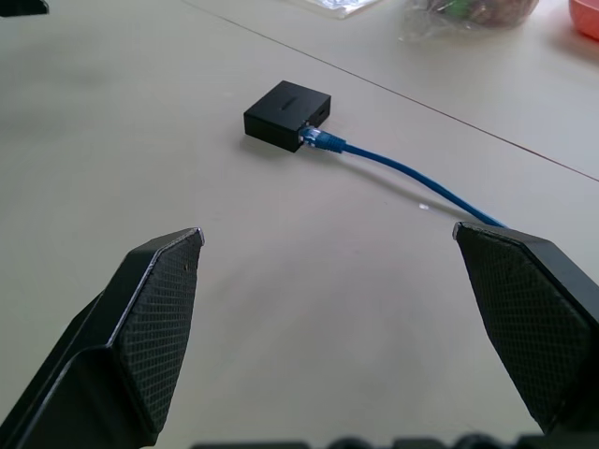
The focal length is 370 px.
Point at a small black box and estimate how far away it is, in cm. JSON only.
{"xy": [292, 107], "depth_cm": 26.5}
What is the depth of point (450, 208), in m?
0.226
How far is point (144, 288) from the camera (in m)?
0.067
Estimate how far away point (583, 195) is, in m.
0.238
